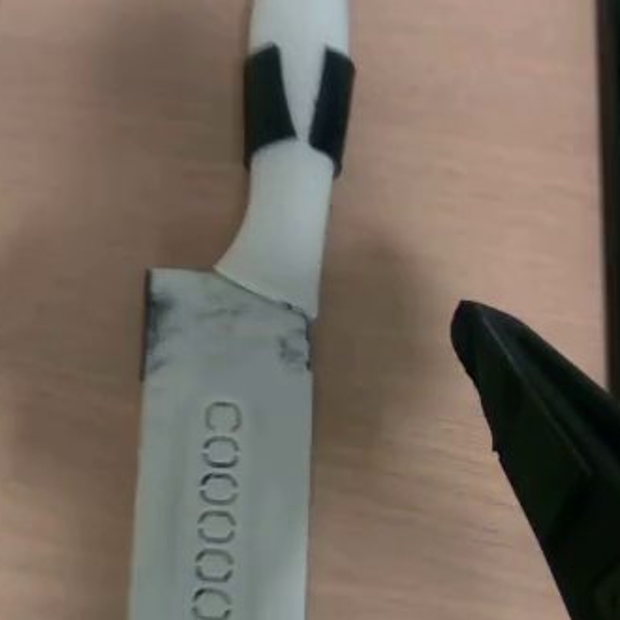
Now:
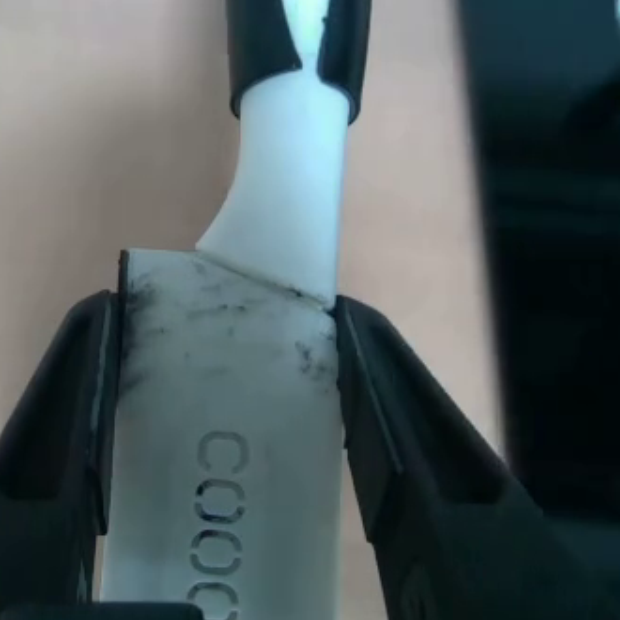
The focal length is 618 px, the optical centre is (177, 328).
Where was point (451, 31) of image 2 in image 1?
out of view
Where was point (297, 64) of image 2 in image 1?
moved
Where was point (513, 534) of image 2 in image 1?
on the gripper
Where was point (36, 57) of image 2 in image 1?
out of view
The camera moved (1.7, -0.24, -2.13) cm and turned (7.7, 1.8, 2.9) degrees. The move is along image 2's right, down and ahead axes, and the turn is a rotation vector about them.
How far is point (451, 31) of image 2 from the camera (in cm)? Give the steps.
In image 1: out of view, so can't triangulate
Depth by eye: about 27.4 cm
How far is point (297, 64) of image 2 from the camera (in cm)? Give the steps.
In image 1: it moved, so can't triangulate
Depth by eye: about 13.7 cm
